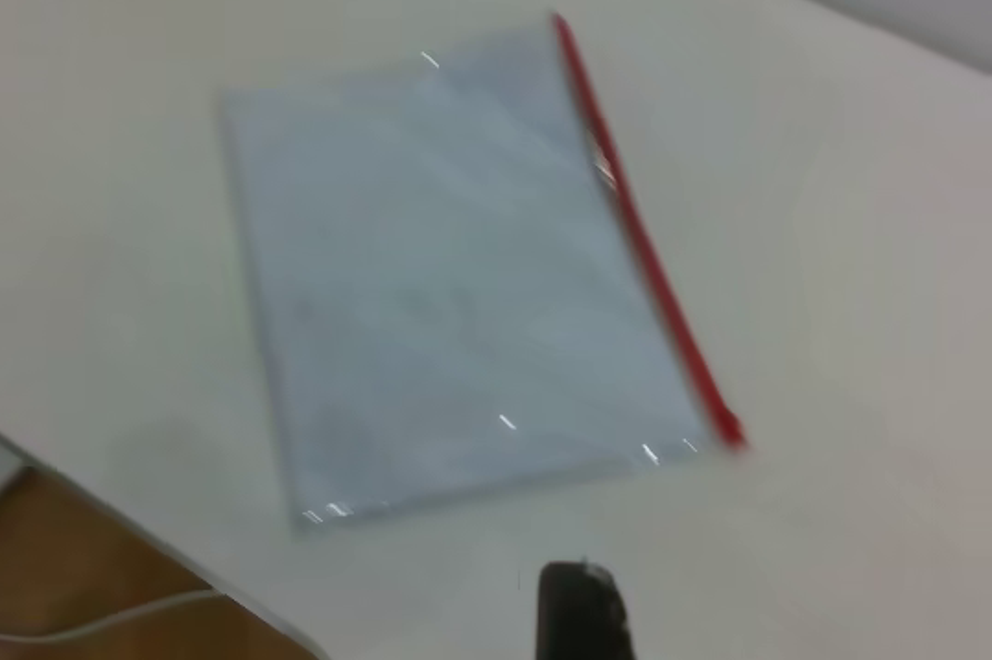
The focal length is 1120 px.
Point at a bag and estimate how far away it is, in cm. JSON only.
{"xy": [439, 270], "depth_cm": 64.1}
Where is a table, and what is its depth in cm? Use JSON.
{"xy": [35, 104], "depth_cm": 70.4}
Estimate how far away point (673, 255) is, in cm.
65.1
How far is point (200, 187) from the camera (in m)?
0.671
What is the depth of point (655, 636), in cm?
52.7
